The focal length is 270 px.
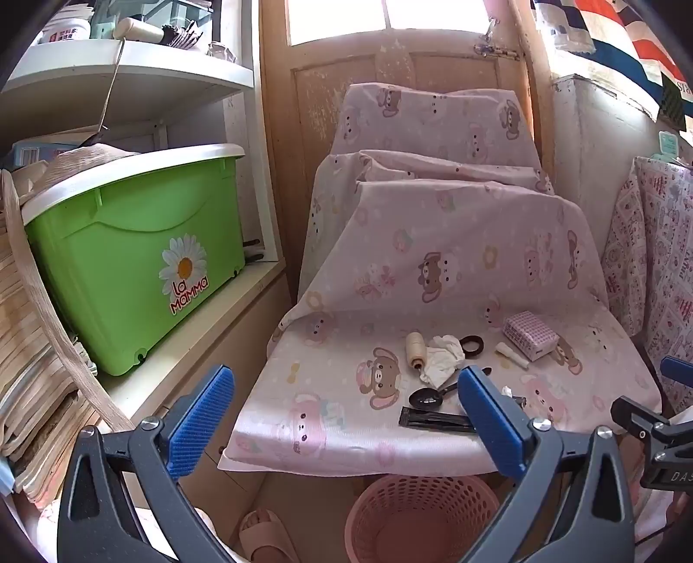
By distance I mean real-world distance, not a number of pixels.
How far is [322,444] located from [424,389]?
12.1 centimetres

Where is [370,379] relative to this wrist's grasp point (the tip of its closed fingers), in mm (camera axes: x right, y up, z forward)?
(29, -70, 167)

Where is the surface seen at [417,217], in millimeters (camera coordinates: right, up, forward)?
(96, 96, 334)

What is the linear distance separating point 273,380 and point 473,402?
26.9 centimetres

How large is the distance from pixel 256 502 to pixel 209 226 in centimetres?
63.4

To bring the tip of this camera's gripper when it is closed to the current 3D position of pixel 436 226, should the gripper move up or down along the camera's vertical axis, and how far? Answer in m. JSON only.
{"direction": "up", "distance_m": 0.117}

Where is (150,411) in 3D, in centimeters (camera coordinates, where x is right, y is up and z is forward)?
(-25.0, -15.7, 24.6)

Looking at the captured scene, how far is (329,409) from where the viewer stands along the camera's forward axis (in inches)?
10.28

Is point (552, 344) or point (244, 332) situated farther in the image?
point (244, 332)

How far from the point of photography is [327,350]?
34.9cm

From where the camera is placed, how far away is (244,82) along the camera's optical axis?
15.03 inches

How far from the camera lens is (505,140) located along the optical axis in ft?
1.348

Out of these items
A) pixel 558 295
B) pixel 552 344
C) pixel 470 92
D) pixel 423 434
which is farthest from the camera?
pixel 470 92

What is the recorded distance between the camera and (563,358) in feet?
0.866

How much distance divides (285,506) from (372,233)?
0.628 meters

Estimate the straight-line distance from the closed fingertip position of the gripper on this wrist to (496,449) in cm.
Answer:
8.5

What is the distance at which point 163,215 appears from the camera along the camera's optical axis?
0.306 metres

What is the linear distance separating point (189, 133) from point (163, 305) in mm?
479

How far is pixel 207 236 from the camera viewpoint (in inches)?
16.65

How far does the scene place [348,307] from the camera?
0.415 metres

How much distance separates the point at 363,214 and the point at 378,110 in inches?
11.23

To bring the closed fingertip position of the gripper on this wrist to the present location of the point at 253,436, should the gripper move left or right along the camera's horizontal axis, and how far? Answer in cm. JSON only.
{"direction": "left", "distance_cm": 9.5}

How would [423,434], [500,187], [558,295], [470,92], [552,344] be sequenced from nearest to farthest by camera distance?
[423,434] → [552,344] → [500,187] → [558,295] → [470,92]

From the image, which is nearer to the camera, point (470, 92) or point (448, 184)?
point (448, 184)

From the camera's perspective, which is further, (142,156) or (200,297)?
(200,297)

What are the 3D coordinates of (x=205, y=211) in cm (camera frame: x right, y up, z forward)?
(-24.4, 13.5, 40.4)

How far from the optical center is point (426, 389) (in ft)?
0.863
